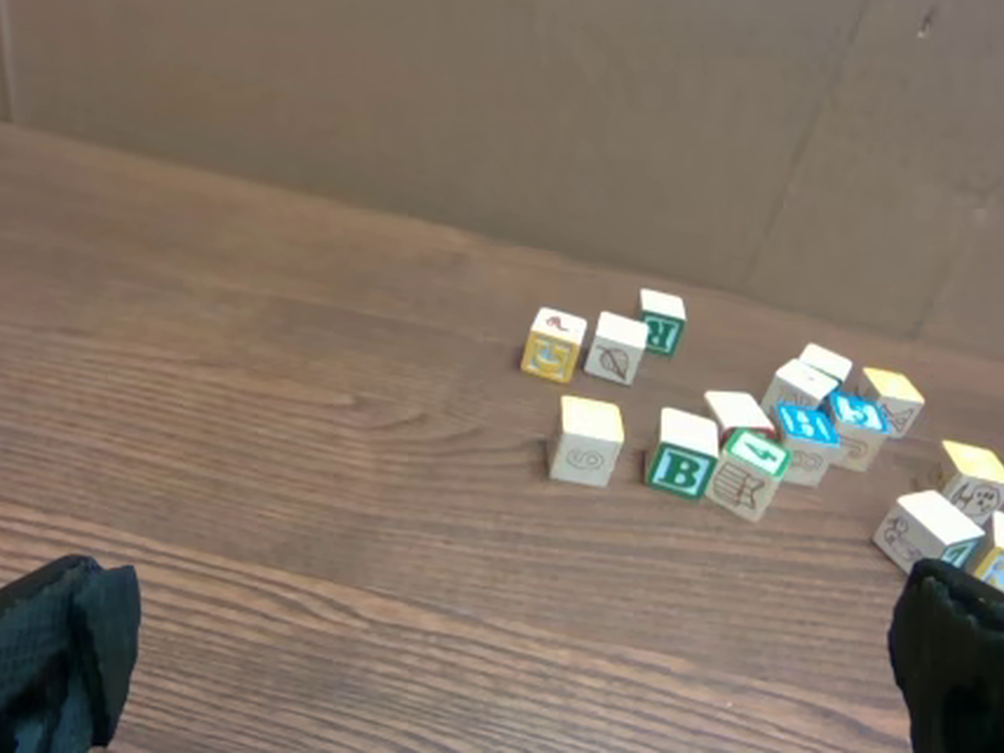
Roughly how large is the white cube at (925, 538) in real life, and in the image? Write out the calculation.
Actual span ≈ 3.8 cm
Opposite edges: (905, 568), (950, 505)
Span in the image = √((950 − 905)² + (568 − 505)²) = 77 px
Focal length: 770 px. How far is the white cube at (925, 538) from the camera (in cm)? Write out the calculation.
Distance from the camera = focal length × actual span ÷ span in the image = 770 × 3.8 ÷ 77 = 38.0 cm
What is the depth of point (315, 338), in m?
0.447
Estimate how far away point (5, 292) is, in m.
0.422
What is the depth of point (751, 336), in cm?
56.6
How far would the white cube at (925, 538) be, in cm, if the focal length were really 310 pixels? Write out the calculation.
Distance from the camera = focal length × actual span ÷ span in the image = 310 × 3.8 ÷ 77 = 15.3 cm
